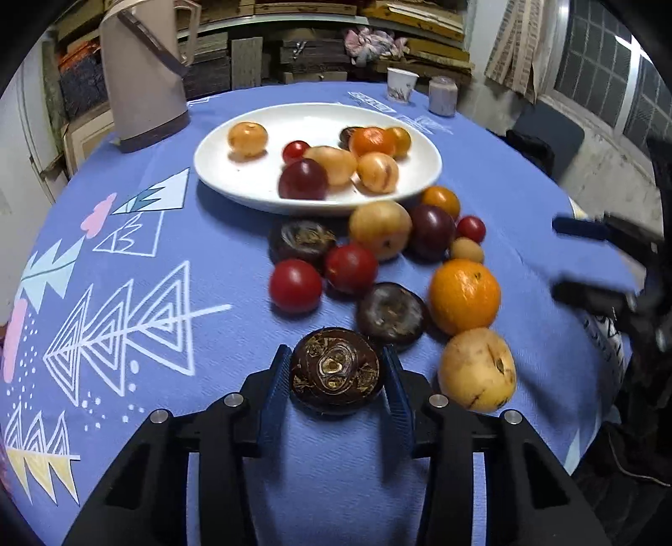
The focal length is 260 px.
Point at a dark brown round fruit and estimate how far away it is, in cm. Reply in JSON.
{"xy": [335, 370], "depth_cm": 10.2}
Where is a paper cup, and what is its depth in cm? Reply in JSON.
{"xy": [401, 84], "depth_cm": 43.7}
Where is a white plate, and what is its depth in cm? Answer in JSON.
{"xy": [235, 177], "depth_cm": 22.3}
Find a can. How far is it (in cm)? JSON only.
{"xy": [442, 95], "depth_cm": 41.4}
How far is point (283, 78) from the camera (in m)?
1.056
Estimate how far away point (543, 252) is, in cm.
21.1
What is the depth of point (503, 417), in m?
0.063
